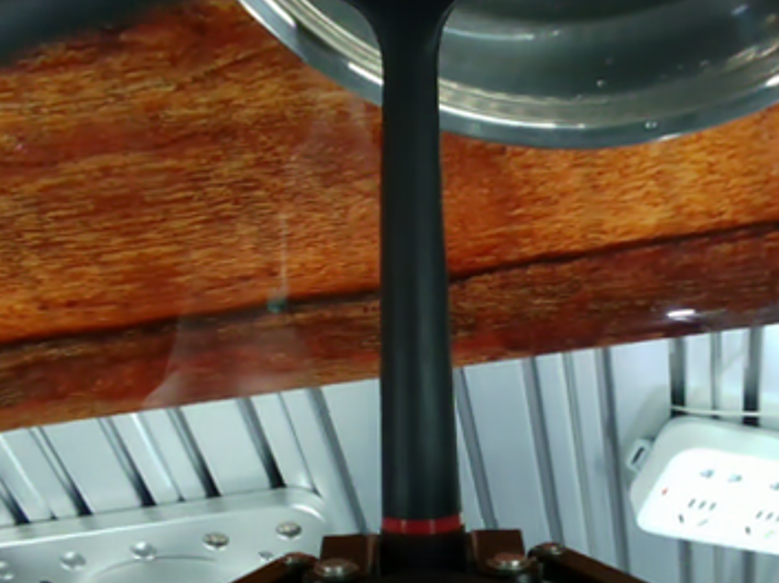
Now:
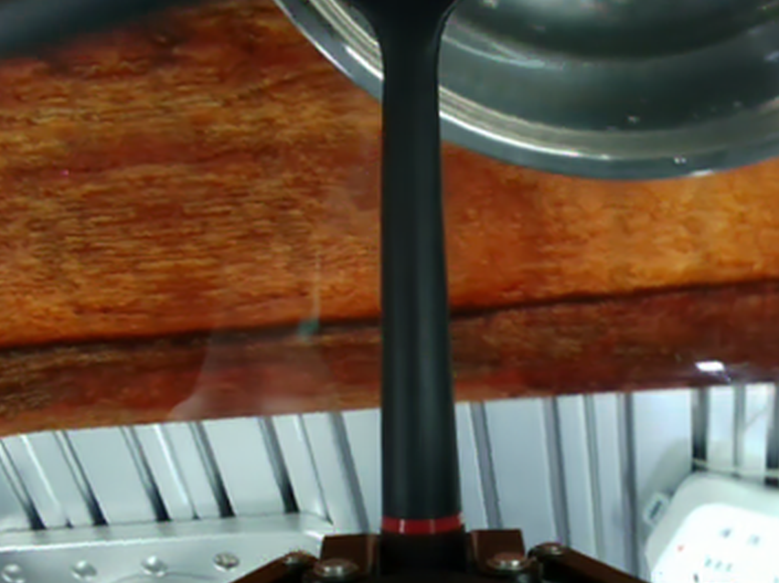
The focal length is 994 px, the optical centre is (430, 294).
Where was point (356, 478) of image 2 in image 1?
[340, 450]
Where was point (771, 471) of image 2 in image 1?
[749, 411]
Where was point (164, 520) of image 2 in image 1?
[149, 504]
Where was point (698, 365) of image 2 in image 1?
[673, 314]
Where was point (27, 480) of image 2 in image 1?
[5, 475]
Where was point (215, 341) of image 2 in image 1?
[185, 327]
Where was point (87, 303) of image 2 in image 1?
[51, 298]
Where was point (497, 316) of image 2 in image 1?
[471, 282]
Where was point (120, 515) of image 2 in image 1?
[104, 503]
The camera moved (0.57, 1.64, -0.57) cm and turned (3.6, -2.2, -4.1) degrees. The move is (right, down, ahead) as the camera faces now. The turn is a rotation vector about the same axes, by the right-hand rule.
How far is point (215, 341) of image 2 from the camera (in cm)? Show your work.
Match in image 1: (185, 327)
Lens distortion: small
Corrected for the turn = (185, 327) rotated by (-3.6, 2.2, 4.1) degrees = (220, 373)
Disparity in y = 373 - 341 = 32 px
Pixels from centre = 373 - 294 = 79 px
Depth = (focal length * move down - pixels from centre * move ahead) / disparity = (994 * 1.64 - 79 * (-0.57)) / 32 = (1630.16 - (-45.03)) / 32 = 1675.19 / 32 = 52.3 cm
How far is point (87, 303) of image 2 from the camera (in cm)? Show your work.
Match in image 1: (51, 298)
Lens distortion: small
Corrected for the turn = (51, 298) rotated by (-3.6, 2.2, 4.1) degrees = (92, 335)
Disparity in y = 335 - 303 = 32 px
Pixels from centre = 335 - 294 = 41 px
Depth = (focal length * move down - pixels from centre * move ahead) / disparity = (994 * 1.64 - 41 * (-0.57)) / 32 = (1630.16 - (-23.37)) / 32 = 1653.53 / 32 = 51.7 cm
